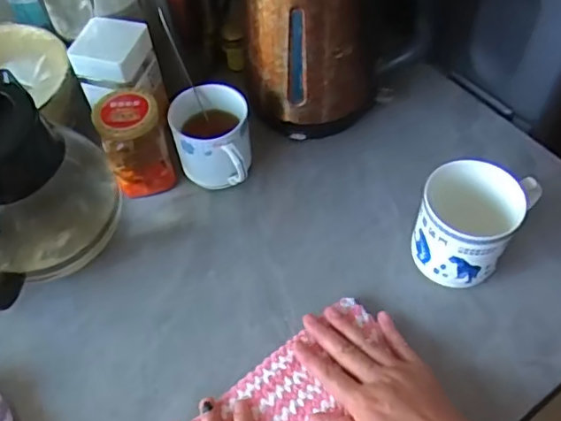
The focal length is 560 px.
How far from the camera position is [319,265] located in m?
0.567

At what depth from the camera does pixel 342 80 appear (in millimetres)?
588

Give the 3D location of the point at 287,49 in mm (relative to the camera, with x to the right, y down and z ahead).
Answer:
(7, -160, 557)

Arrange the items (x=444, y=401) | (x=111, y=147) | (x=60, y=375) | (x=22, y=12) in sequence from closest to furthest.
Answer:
1. (x=444, y=401)
2. (x=60, y=375)
3. (x=111, y=147)
4. (x=22, y=12)

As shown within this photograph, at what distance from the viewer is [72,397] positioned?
0.491m

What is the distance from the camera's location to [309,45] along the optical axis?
0.547 meters

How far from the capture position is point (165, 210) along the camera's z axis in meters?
0.604

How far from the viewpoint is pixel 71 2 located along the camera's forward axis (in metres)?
0.607

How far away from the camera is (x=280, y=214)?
0.599m

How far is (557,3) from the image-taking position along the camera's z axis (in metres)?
0.528

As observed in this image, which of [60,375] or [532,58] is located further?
[532,58]

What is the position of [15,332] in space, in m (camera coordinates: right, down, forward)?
(-0.252, 0.115, 0.531)

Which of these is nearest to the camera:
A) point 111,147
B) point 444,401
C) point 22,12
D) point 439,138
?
point 444,401

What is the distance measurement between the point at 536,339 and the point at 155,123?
41.1 cm

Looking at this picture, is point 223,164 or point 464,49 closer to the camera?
point 223,164

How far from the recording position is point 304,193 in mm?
615

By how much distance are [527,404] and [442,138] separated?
0.980 ft

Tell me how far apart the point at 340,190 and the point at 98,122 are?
261 millimetres

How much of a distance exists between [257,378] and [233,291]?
94mm

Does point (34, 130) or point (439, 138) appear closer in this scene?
point (34, 130)

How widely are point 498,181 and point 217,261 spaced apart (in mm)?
278

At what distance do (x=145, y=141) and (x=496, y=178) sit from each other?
334 millimetres

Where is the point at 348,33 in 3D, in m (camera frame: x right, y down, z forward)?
(0.067, -0.175, 0.550)
